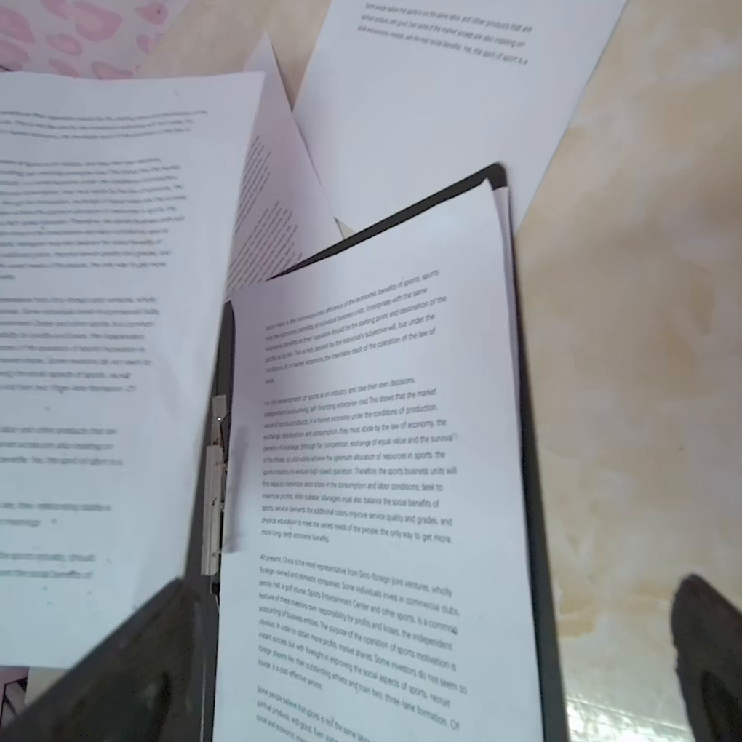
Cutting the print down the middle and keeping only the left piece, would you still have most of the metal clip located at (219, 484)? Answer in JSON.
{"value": "yes"}
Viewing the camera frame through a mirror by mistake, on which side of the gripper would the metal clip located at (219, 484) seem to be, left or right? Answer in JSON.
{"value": "right"}
